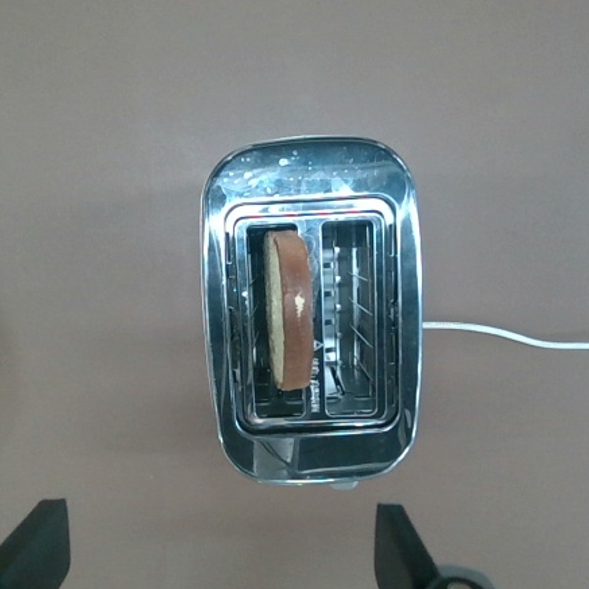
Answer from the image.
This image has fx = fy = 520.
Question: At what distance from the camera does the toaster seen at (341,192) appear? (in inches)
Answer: About 14.0 inches.

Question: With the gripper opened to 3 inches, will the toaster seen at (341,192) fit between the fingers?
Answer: No.

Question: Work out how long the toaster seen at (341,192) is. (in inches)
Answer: About 9.8 inches.

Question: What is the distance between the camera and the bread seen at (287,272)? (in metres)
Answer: About 0.315 metres.

